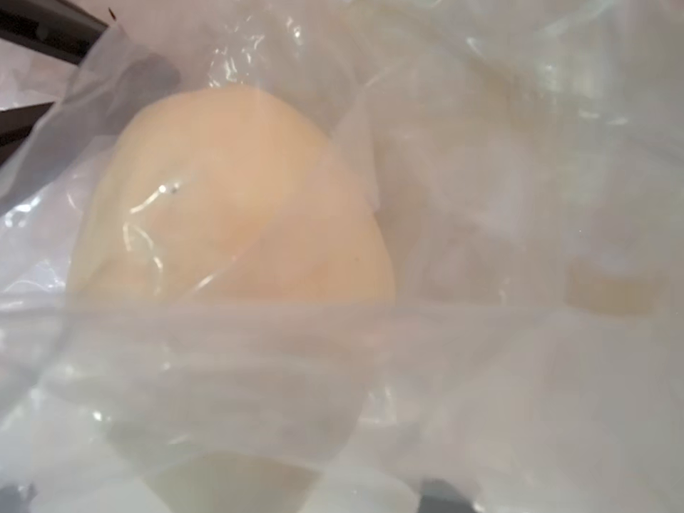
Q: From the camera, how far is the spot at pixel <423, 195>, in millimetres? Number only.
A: 136
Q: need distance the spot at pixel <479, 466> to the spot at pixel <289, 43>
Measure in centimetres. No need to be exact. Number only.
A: 12
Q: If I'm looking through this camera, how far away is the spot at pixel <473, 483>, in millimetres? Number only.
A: 149
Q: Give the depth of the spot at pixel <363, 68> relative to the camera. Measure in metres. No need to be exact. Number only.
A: 0.13
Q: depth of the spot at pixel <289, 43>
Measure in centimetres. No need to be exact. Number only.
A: 13
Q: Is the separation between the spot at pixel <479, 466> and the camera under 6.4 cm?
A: nope
